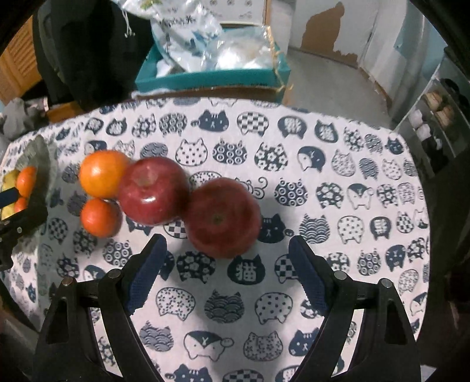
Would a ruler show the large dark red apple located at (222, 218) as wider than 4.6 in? No
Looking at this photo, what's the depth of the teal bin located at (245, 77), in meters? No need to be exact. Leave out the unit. 0.33
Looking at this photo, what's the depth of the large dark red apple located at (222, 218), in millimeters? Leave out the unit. 138
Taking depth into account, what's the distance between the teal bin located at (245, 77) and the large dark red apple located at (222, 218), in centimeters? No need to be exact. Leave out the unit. 33
